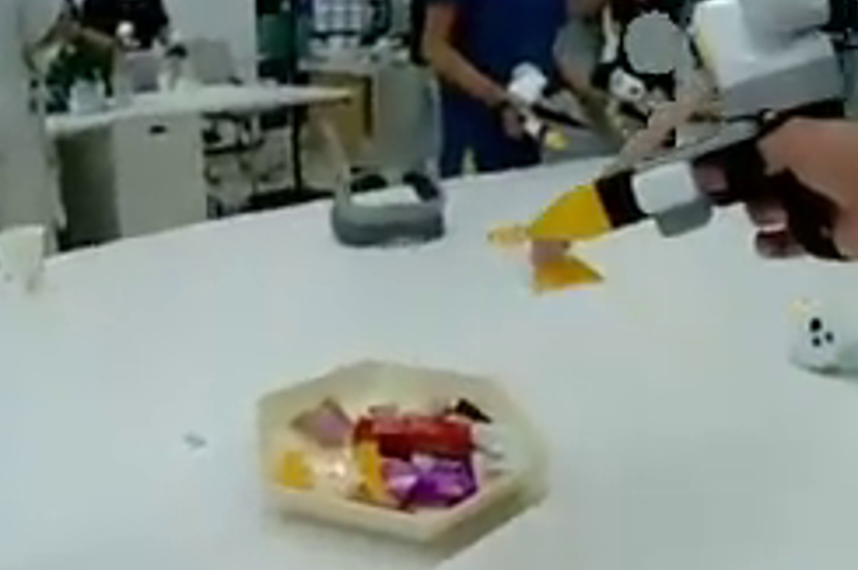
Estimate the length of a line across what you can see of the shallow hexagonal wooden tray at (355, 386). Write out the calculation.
True size ≈ 20.0 cm
Edge pixels: (260, 452), (544, 452)
Apparent size = 544 − 260 = 284 px
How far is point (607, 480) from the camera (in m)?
0.520
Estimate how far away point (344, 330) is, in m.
0.765
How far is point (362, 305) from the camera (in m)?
0.830
